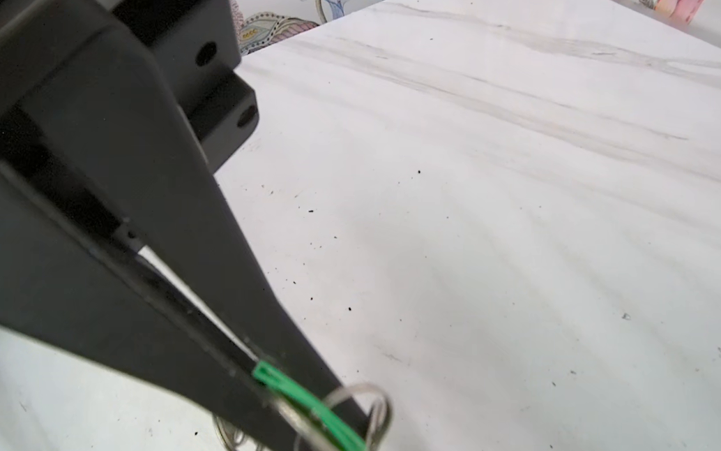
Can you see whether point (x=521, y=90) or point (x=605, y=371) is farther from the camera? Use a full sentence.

Between point (x=521, y=90) and point (x=605, y=371), the one lying at greater depth is point (x=521, y=90).

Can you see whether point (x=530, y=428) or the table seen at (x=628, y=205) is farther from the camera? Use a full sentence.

Between point (x=530, y=428) and the table seen at (x=628, y=205), the one lying at greater depth is the table seen at (x=628, y=205).

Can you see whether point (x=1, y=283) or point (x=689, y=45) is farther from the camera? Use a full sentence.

Between point (x=1, y=283) and point (x=689, y=45), the one lying at greater depth is point (x=689, y=45).

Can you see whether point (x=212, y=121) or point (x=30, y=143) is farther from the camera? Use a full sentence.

Between point (x=212, y=121) and point (x=30, y=143), the one lying at greater depth is point (x=212, y=121).

